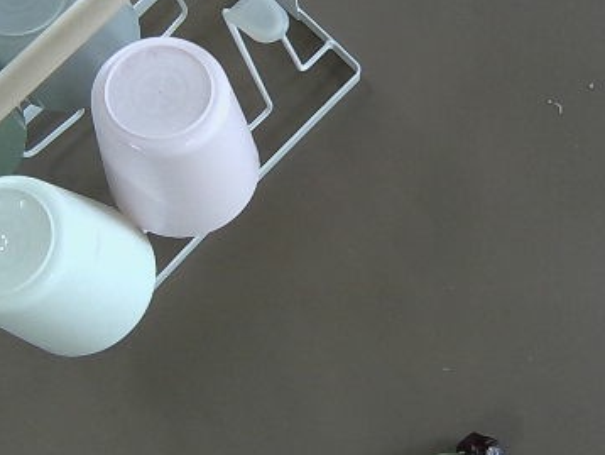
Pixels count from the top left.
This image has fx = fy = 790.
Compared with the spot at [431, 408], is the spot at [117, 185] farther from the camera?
no

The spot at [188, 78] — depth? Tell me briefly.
It's about 33.2 centimetres away.

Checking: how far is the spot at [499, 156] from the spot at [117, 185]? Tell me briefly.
I get 23.8 centimetres.

